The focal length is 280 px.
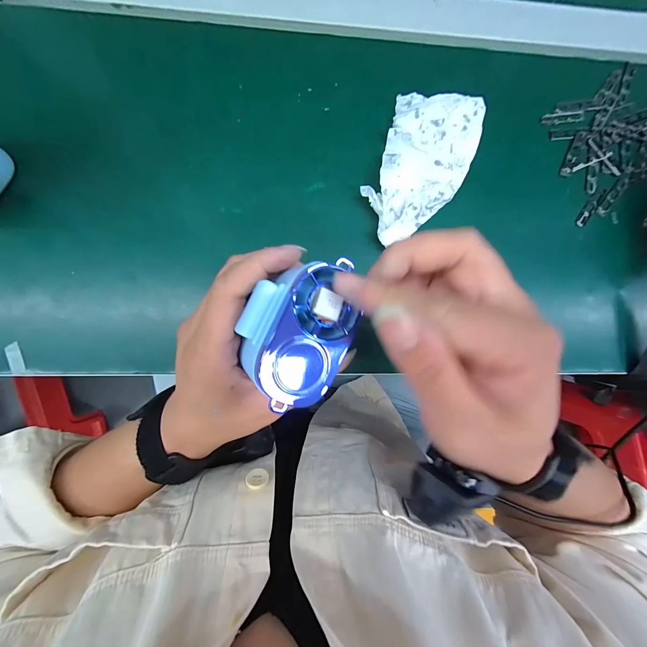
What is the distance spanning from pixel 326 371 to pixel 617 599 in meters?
0.233

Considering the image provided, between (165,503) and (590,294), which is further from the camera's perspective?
(590,294)

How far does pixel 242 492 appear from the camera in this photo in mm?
180

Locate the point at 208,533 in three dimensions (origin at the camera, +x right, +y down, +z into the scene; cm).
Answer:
(-6.6, 12.1, 16.1)

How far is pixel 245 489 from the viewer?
0.593 ft

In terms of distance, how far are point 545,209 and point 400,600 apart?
1.037 feet

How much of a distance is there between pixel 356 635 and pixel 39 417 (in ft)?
3.316

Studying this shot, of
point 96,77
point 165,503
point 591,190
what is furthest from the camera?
point 591,190

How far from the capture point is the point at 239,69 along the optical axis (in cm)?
23.9

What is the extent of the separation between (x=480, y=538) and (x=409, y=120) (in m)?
0.314

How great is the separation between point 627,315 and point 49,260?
517 millimetres

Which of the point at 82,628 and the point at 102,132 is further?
the point at 102,132

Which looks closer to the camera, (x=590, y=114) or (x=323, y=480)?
(x=323, y=480)

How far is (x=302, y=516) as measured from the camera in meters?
0.178

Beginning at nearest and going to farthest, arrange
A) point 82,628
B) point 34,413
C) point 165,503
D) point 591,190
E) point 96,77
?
point 82,628 < point 165,503 < point 96,77 < point 591,190 < point 34,413

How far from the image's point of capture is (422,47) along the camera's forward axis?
10.33 inches

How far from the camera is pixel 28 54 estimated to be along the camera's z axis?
227mm

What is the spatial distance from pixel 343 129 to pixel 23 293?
0.294 metres

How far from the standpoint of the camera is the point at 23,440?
0.211m

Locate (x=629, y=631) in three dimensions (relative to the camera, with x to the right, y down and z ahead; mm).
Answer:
(168, 169, 154)

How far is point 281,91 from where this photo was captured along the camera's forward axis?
0.242m

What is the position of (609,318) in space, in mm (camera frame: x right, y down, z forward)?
(275, -5, 270)

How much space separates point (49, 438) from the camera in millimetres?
223
